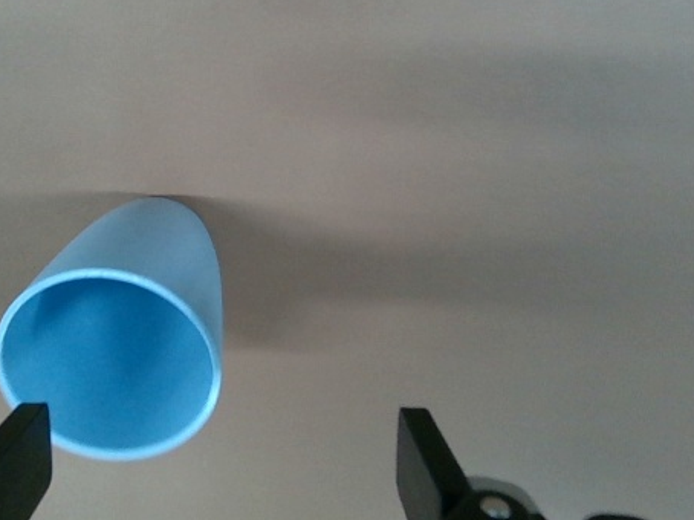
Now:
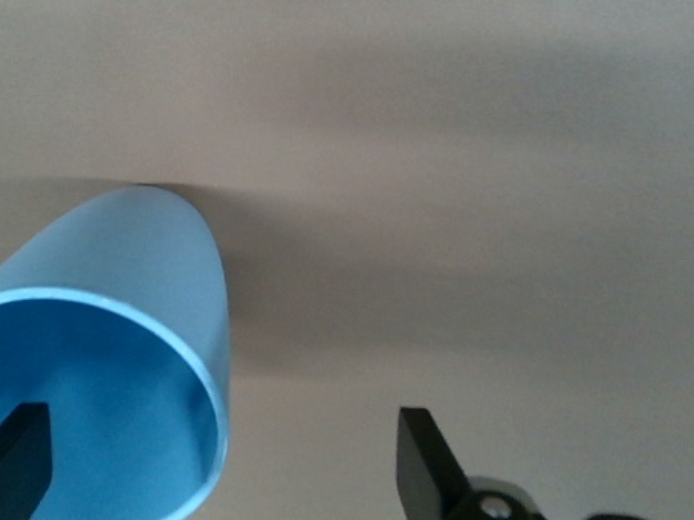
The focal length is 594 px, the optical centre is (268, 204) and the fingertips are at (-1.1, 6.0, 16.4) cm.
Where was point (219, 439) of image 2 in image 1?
[213, 376]
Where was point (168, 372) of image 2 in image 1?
[178, 329]
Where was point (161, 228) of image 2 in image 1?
[171, 229]
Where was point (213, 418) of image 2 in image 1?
[208, 363]
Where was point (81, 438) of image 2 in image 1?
[111, 384]
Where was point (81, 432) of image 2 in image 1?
[111, 380]
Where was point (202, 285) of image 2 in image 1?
[204, 270]
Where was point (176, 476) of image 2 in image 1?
[181, 408]
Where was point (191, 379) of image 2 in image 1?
[194, 333]
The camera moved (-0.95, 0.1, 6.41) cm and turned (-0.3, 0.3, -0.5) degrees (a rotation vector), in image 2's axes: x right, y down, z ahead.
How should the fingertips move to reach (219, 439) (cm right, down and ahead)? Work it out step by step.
Same point in image 1: (213, 376)
Lens distortion: small
Without the rotation = (213, 376) rotated by (0.3, -0.3, 0.5) degrees = (208, 372)
Disparity in y = 372 - 439 = -67 px
Pixels from centre = 372 - 204 = 168 px
Depth = (focal length * move down - pixels from centre * move ahead) / disparity = (594 * 0.1 - 168 * 6.41) / (-67) = (59.4 - 1076.88) / (-67) = -1017.48 / (-67) = 15.2 cm
Right of the camera = (x - centre x) * depth / focal length = (219 - 268) * 15.2 / 594 = -1.3 cm
Down from the camera = (y - centre y) * depth / focal length = (439 - 204) * 15.2 / 594 = 6.0 cm
Offset = (right, down, depth) - fingertips = (-1.3, 6.0, 15.2) - (-1.1, 6.0, 16.4) = (-0.2, 0.0, -1.2) cm
Would closing now pinch that exact spot? yes
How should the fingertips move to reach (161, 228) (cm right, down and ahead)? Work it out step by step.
Same point in image 1: (171, 229)
Lens distortion: small
Without the rotation = (171, 229) rotated by (0.3, -0.3, 0.5) degrees = (168, 225)
Disparity in x = 168 - 161 = 7 px, too small to triangulate
Depth: about 18.6 cm
Right of the camera = (x - centre x) * depth / focal length = (161 - 268) * 18.6 / 594 = -3.4 cm
Down from the camera = (y - centre y) * depth / focal length = (228 - 204) * 18.6 / 594 = 0.8 cm
Offset = (right, down, depth) - fingertips = (-3.4, 0.8, 18.6) - (-1.1, 6.0, 16.4) = (-2.3, -5.2, 2.2) cm
Would closing now pinch that exact spot? no
